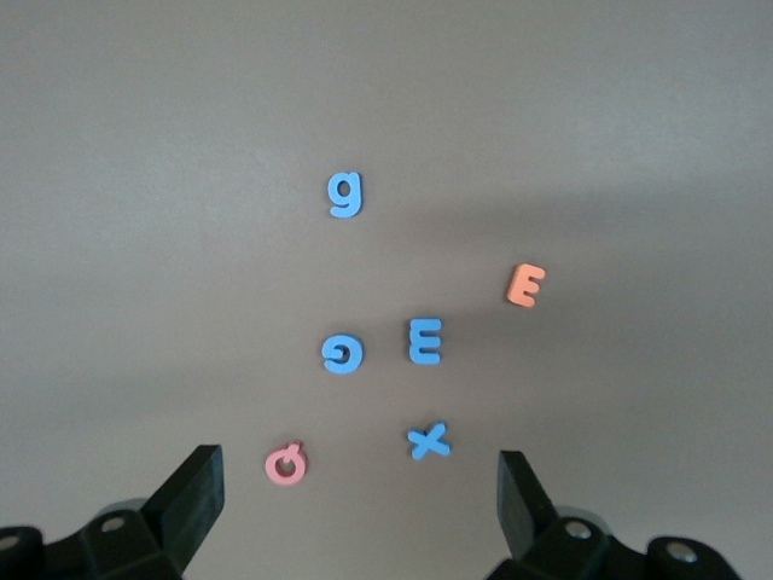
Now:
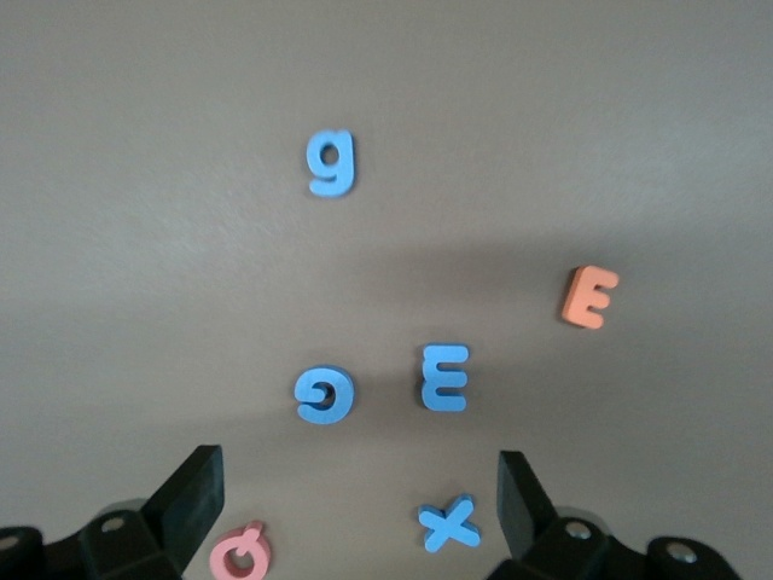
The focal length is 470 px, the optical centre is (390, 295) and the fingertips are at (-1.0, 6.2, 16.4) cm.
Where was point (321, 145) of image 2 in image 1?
[338, 182]
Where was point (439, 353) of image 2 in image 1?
[421, 324]
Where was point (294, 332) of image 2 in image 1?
[320, 311]
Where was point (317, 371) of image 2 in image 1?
[337, 337]
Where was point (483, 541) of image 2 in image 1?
[452, 452]
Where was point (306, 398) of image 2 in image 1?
[329, 356]
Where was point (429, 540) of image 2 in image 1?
[415, 451]
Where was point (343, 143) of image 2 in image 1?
[353, 180]
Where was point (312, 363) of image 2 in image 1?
[333, 331]
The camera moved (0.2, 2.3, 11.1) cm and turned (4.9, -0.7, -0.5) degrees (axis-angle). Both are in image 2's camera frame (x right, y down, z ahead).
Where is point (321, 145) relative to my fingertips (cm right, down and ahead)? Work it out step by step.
In image 1: (338, 182)
Lens distortion: small
With the camera's turn undone = (338, 182) rotated by (-4.9, 0.7, 0.5) degrees = (345, 223)
Parallax in y = 223 - 145 = 78 px
Pixels from centre = 223 - 295 = -72 px
Depth = (focal length * move down - pixels from centre * move ahead) / parallax = (470 * 2.3 - (-72) * 11.1) / 78 = (1081 - (-799.2)) / 78 = 1880.2 / 78 = 24.1 cm
Right of the camera = (x - centre x) * depth / focal length = (321 - 390) * 24.1 / 470 = -3.5 cm
Down from the camera = (y - centre y) * depth / focal length = (145 - 295) * 24.1 / 470 = -7.7 cm
Offset = (right, down, depth) - fingertips = (-3.5, -7.7, 24.1) - (-1.0, 6.2, 16.4) = (-2.5, -13.9, 7.7) cm
Would the fingertips close on that exact spot? no
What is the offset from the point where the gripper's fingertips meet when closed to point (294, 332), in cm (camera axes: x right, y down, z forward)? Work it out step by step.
In image 1: (320, 311)
Lens distortion: small
With the camera's turn undone = (320, 311) rotated by (-4.9, 0.7, 0.5) degrees = (325, 351)
Parallax in x = 325 - 294 = 31 px
Pixels from centre = 325 - 390 = -65 px
Depth = (focal length * move right - pixels from centre * move ahead) / parallax = (470 * 0.2 - (-65) * 11.1) / 31 = (94 - (-721.5)) / 31 = 815.5 / 31 = 26.3 cm
Right of the camera = (x - centre x) * depth / focal length = (294 - 390) * 26.3 / 470 = -5.4 cm
Down from the camera = (y - centre y) * depth / focal length = (332 - 295) * 26.3 / 470 = 2.1 cm
Offset = (right, down, depth) - fingertips = (-5.4, 2.1, 26.3) - (-1.0, 6.2, 16.4) = (-4.4, -4.1, 9.9) cm
Would the fingertips close on that exact spot? no
